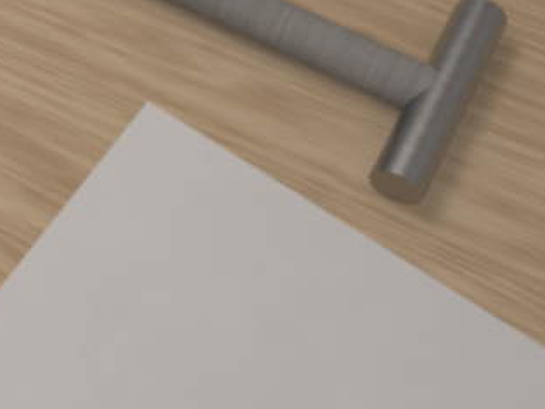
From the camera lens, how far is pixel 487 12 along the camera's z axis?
576 millimetres

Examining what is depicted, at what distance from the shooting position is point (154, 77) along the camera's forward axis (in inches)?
22.42

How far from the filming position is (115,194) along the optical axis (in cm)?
54.1

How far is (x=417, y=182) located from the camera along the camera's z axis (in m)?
0.537

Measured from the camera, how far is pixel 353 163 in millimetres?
564
